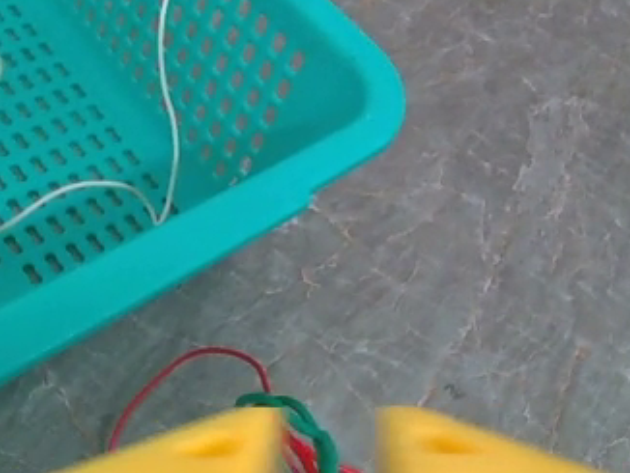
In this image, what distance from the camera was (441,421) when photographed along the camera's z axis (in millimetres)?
88

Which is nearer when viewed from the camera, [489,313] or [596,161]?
[489,313]

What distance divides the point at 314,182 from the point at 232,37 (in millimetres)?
99

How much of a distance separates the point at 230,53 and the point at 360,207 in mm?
101

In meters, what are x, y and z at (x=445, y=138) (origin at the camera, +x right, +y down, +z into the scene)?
(0.068, -0.052, 0.394)

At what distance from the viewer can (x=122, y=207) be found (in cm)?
31.8

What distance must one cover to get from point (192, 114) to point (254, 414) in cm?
24.6

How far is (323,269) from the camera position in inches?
13.03

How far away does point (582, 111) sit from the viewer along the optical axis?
43.5 cm

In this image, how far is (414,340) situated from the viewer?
0.322 meters

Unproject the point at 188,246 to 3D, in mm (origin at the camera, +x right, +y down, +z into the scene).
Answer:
(-33, 2, 197)

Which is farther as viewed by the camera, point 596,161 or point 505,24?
point 505,24

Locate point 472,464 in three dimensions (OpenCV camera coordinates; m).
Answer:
(0.016, 0.022, 0.077)

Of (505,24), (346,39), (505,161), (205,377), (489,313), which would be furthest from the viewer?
(505,24)

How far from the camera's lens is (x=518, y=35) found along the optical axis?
46.1 cm

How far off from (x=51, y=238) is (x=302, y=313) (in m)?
0.105

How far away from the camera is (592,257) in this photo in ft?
1.225

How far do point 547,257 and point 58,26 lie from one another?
0.862 ft

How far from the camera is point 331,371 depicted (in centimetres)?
30.6

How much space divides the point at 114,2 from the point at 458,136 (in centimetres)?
18.5

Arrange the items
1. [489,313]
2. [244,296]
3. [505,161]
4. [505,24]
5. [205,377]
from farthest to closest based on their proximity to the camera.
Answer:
[505,24]
[505,161]
[489,313]
[244,296]
[205,377]

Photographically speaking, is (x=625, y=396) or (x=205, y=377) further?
(x=625, y=396)

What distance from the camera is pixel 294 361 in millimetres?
304
